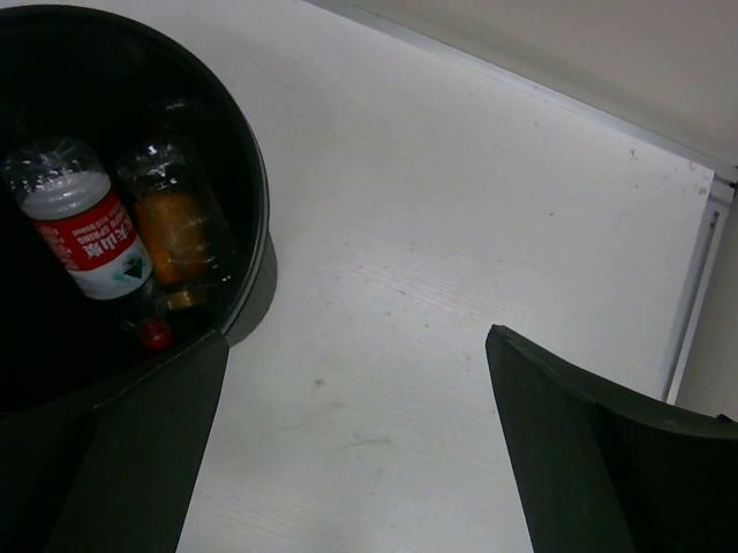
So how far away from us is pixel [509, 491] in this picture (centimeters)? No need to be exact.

50 cm

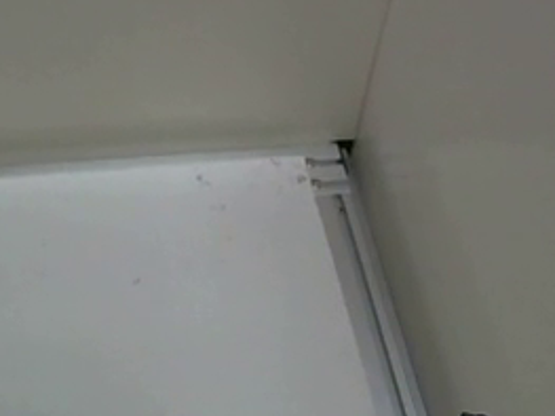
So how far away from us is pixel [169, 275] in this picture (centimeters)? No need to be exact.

75 cm

